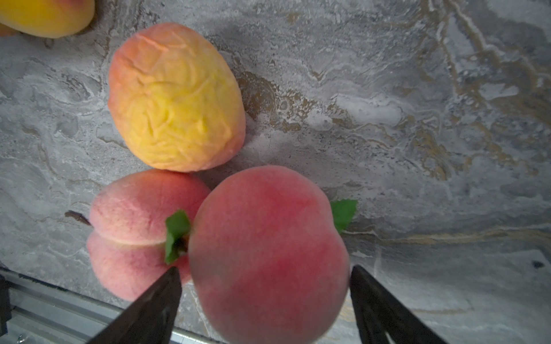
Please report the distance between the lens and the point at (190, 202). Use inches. About 4.2 in
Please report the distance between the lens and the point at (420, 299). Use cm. About 12.2 cm
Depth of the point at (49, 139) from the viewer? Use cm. About 20.3 cm
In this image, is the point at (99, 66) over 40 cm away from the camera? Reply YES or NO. NO
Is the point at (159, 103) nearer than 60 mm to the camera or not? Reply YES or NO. NO
